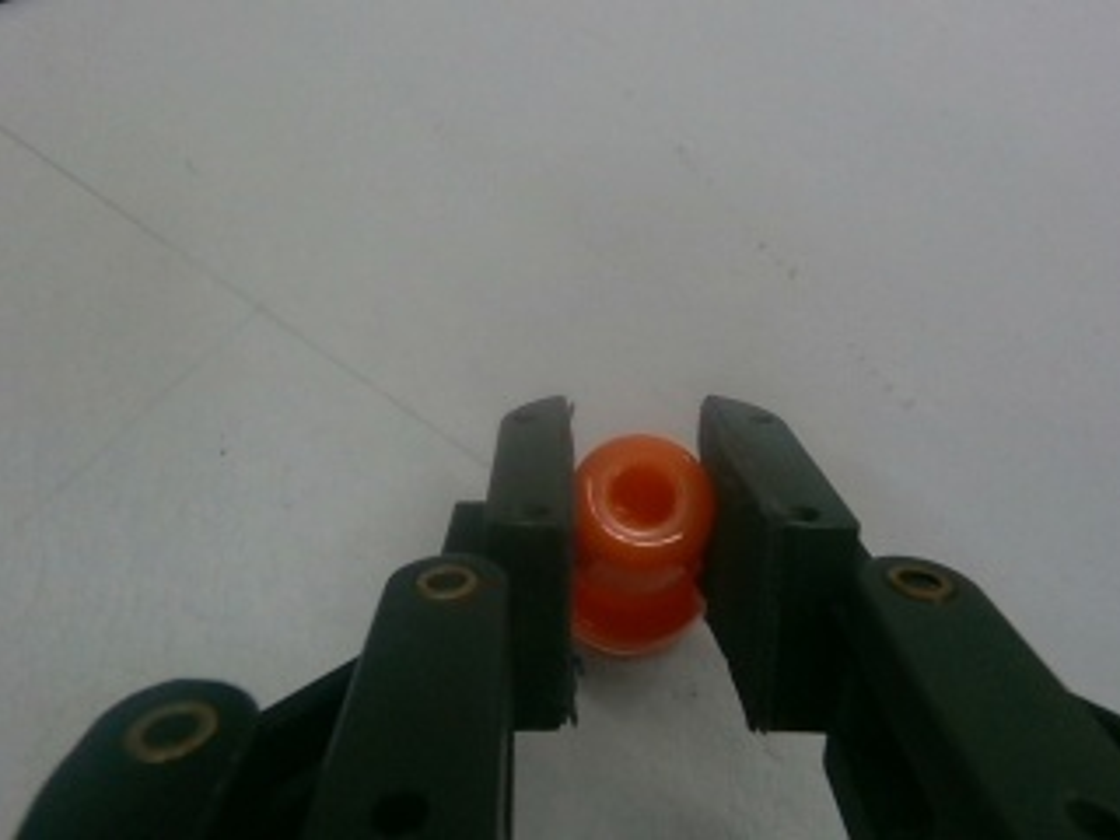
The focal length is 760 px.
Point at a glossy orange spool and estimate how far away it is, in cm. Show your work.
Position in the image: (645, 498)
Endpoints: (644, 435), (644, 652)
Size in the image = 652 - 435 = 217 px
Actual size: about 2.7 cm
Depth = focal length * actual size / size in the image = 760 * 2.7 / 217 = 9.5 cm
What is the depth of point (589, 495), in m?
0.092
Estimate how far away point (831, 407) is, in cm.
14.2
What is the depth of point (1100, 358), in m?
0.148
